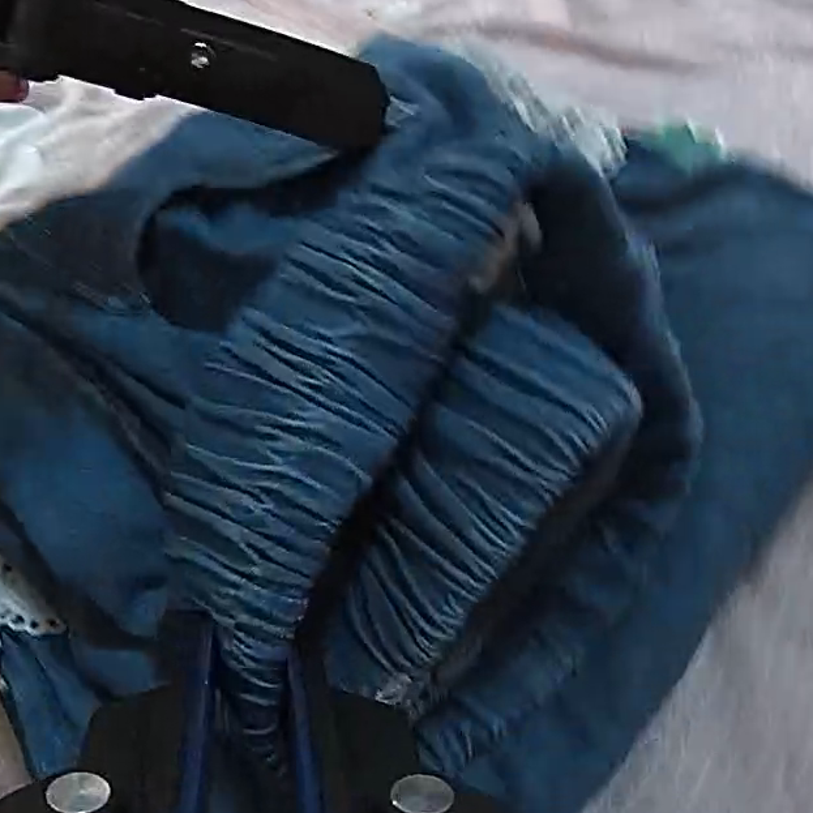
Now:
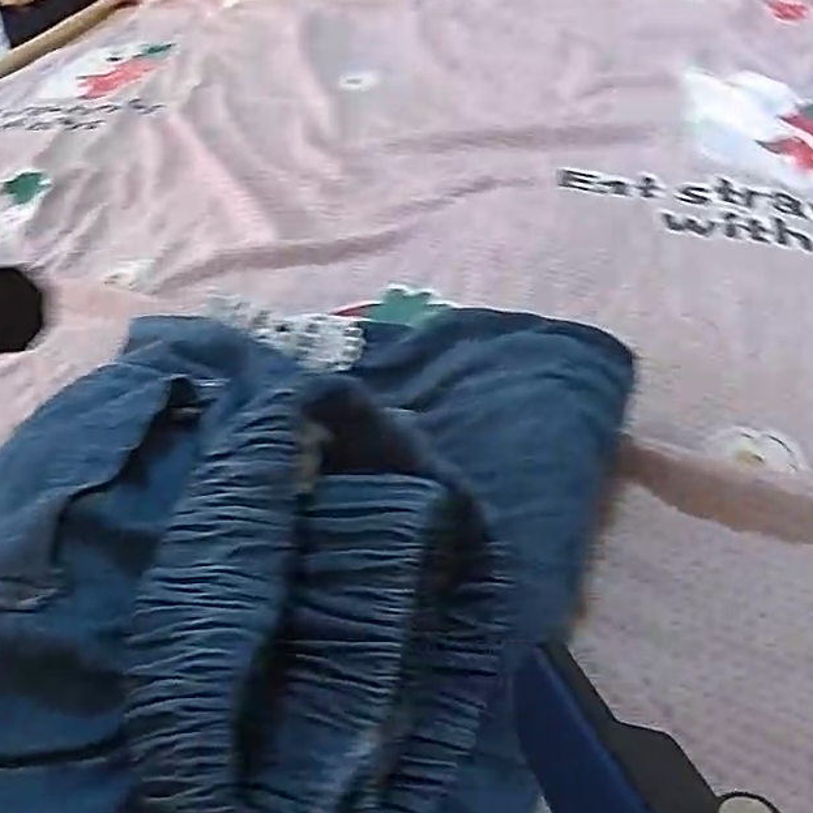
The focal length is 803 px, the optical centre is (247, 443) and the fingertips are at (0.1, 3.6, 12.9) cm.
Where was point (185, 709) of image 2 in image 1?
[247, 545]
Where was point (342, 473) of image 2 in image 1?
[529, 311]
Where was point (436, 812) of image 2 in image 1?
[470, 759]
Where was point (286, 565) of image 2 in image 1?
[425, 384]
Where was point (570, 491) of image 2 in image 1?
[799, 426]
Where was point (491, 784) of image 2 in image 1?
[557, 751]
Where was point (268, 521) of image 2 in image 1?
[418, 315]
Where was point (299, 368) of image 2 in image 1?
[540, 144]
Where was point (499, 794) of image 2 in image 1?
[559, 767]
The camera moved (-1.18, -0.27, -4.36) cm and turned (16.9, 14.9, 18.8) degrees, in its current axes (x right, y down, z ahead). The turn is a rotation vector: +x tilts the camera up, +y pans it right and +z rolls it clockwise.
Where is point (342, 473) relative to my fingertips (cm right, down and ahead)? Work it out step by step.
Same point in image 1: (529, 311)
Lens distortion: too large to triangulate
Estimated depth ≈ 17.8 cm
Right of the camera = (x - centre x) · depth / focal length = (342 - 247) · 17.8 / 803 = 2.1 cm
Down from the camera = (y - centre y) · depth / focal length = (473 - 443) · 17.8 / 803 = 0.7 cm
Offset = (right, down, depth) - fingertips = (2.1, 0.7, 17.8) - (0.1, 3.6, 12.9) = (2.0, -2.9, 4.9) cm
Between the fingers? no
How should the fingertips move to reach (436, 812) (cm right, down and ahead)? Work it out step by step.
Same point in image 1: (470, 759)
Lens distortion: too large to triangulate
Estimated depth ≈ 15.9 cm
Right of the camera ≈ 4.1 cm
Down from the camera ≈ 8.1 cm
Offset = (right, down, depth) - fingertips = (4.1, 8.1, 15.9) - (0.1, 3.6, 12.9) = (4.0, 4.5, 3.0) cm
Between the fingers? no
